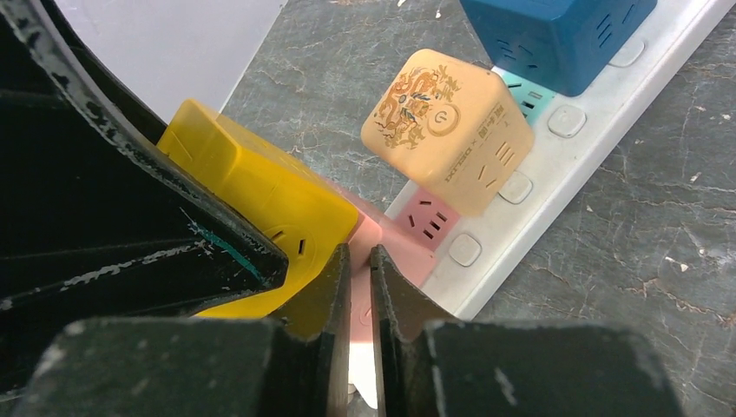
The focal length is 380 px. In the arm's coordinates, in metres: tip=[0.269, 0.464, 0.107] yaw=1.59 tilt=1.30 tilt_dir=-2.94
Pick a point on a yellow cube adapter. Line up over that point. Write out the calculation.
Yellow cube adapter: pixel (252, 174)
Going straight down, the gripper lands at: (362, 252)
Gap right in the picture: about -0.003 m
Gap up in the picture: about 0.013 m
Picture right, in the arm's axes = (cos(yaw), sin(yaw)) = (cos(1.59), sin(1.59)) = (-0.019, 1.000)
Picture up, in the arm's axes = (-sin(yaw), cos(yaw)) = (-1.000, -0.019)
Move = gap right * picture right + gap up * picture up = -0.003 * (-0.019, 1.000) + 0.013 * (-1.000, -0.019) = (-0.013, -0.003) m
Target = tip + move = (0.269, 0.464) + (-0.013, -0.003) = (0.256, 0.461) m
Length of the move = sqrt((-0.013)^2 + (-0.003)^2) = 0.013 m
Lined up before the move (within 0.02 m)? 0.013 < 0.02, so yes
